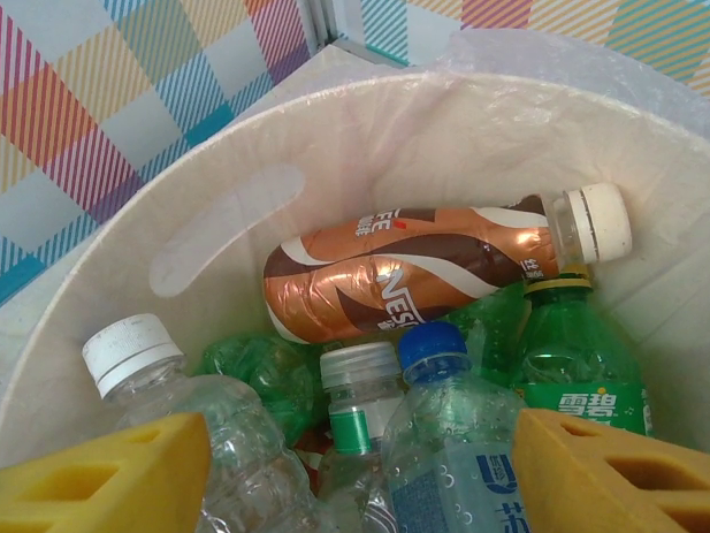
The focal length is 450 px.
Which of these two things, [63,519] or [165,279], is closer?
[63,519]

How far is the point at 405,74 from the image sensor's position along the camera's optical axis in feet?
0.631

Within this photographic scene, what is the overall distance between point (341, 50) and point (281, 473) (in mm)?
682

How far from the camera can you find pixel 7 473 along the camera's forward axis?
6.6 cm

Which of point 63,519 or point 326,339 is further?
point 326,339

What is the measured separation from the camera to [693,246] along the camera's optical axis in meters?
0.183

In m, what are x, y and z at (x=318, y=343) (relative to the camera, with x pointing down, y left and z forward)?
(0.040, 0.019, 0.232)

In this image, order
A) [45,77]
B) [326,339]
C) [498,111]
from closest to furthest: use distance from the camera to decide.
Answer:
[498,111], [326,339], [45,77]

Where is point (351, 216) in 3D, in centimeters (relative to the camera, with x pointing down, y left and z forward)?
(-2.9, 0.2, 26.3)

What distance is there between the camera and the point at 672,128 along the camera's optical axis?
0.165 m

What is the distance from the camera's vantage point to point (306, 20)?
0.719 m

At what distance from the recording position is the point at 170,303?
0.207 meters

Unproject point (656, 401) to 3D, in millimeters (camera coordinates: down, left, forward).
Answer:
(64, -143, 214)

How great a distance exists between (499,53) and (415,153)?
61mm

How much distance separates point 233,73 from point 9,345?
0.465 meters

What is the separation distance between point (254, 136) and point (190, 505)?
0.510 feet

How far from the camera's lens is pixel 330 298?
208 millimetres

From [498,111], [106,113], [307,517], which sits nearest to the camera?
[307,517]

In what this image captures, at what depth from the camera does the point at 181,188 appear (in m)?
0.191

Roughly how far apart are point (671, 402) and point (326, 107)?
0.206 m

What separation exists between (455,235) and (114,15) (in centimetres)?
52.6

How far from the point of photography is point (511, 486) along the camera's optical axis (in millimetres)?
154

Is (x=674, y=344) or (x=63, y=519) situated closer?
(x=63, y=519)
